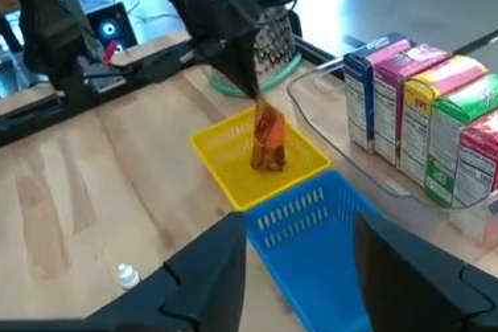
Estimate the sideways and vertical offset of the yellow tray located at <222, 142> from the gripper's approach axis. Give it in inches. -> Left 2.7 inches / down 4.3 inches.
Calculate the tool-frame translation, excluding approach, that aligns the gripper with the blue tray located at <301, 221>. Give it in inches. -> Right 0.9 inches / down 6.2 inches.
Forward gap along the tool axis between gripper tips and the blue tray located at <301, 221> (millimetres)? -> 301 millimetres.
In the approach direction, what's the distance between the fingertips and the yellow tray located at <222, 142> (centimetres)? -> 41.4 centimetres.
